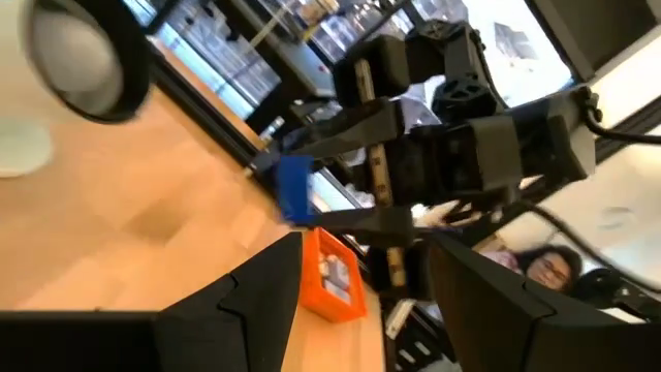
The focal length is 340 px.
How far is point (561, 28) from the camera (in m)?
2.879
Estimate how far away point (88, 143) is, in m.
0.405
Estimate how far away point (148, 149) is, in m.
0.482
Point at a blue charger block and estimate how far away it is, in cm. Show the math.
Pixel: (294, 165)
Edge pixels: (294, 156), (295, 224)
Apparent span = √((295 − 294)² + (224 − 156)²) = 68 px
True span ≈ 3.7 cm
Depth = focal length × true span / apparent span = 340 × 3.7 / 68 = 18.5 cm
